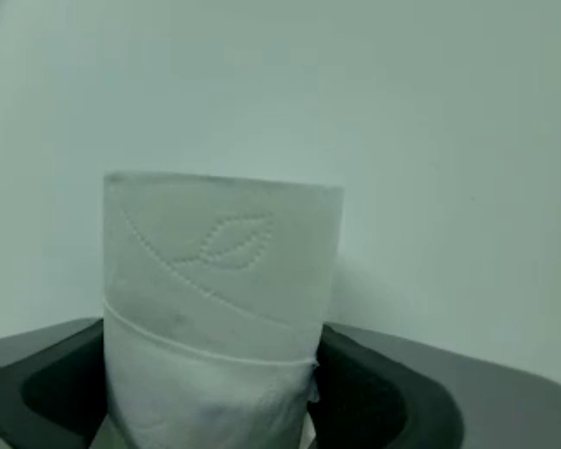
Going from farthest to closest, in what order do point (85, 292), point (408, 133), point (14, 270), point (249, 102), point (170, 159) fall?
point (14, 270), point (85, 292), point (170, 159), point (249, 102), point (408, 133)

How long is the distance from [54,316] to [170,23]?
0.354 meters

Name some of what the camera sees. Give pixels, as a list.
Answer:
- toilet paper roll [218,316]

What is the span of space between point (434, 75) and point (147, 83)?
7.70 inches

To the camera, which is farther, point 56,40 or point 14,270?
point 14,270

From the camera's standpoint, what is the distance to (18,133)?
0.881 ft

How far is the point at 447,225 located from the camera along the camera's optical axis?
0.394 ft

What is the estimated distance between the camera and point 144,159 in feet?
0.580

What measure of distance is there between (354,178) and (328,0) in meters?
0.106

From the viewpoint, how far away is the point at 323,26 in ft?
0.425

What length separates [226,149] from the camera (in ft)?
0.505

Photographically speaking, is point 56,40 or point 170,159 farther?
point 56,40

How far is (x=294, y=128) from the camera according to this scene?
140 millimetres

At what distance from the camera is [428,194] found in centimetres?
12.2

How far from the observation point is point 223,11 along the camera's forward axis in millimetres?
148

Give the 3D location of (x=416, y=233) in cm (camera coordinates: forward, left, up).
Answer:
(12.5, -6.5, -0.5)

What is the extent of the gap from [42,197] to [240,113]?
287mm

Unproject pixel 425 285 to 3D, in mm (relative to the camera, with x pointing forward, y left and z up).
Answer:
(125, -70, -29)
